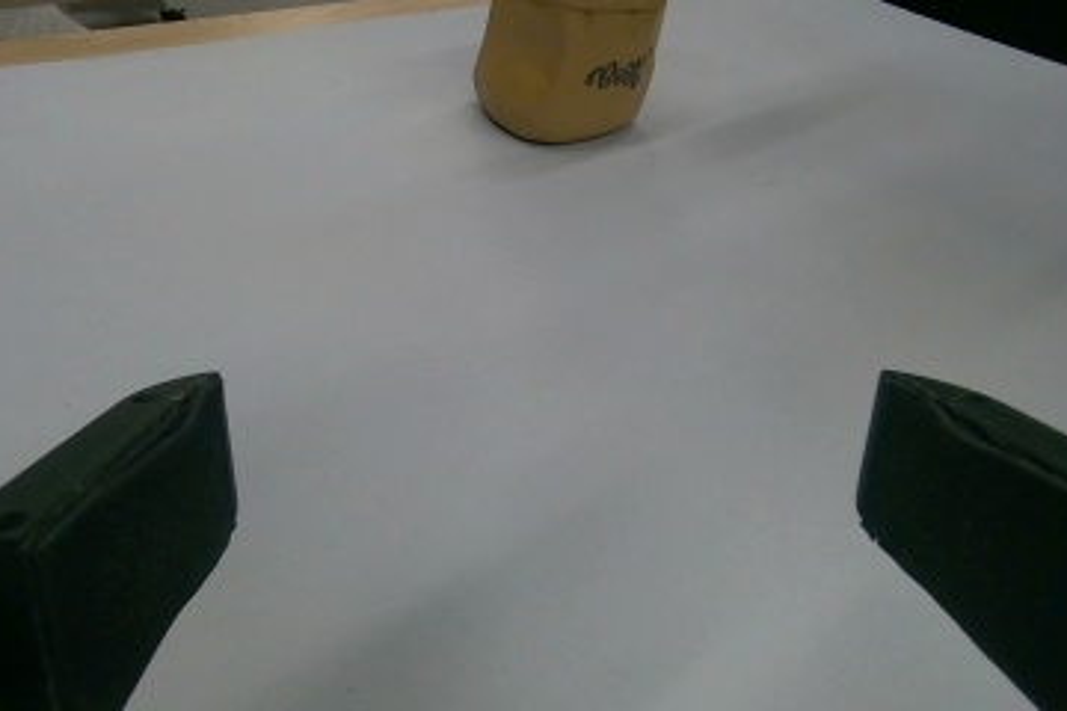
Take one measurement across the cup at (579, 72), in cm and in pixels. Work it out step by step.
True size ~ 8.3 cm
Edges: (475, 72), (653, 72)
Apparent size = 653 - 475 = 178 px
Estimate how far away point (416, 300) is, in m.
0.215
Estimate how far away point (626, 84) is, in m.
0.292
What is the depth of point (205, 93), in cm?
30.7
